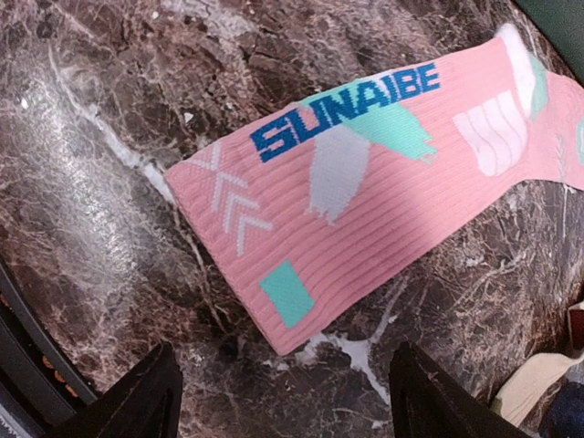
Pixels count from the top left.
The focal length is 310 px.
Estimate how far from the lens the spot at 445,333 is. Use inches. I'd say 6.1 in.
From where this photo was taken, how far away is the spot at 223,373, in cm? Somewhere near 12.2 cm.
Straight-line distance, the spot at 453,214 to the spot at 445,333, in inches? They're about 2.8 in apart.
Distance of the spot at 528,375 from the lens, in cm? Around 18.7 cm.
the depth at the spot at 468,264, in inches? 6.0 in.
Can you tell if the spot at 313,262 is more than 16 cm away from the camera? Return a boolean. false
